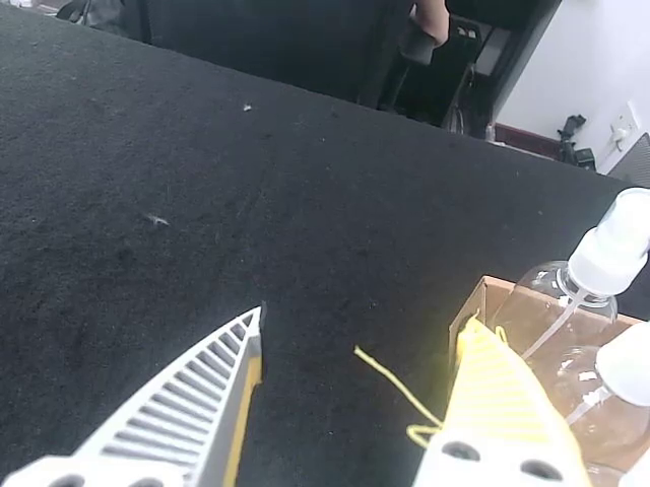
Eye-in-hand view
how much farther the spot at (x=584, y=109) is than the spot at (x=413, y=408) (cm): 156
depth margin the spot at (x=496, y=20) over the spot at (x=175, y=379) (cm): 170
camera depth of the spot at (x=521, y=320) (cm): 21
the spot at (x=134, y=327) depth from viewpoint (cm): 25
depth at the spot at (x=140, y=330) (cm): 25
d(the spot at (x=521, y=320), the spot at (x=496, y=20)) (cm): 189
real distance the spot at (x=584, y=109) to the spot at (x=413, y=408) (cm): 195
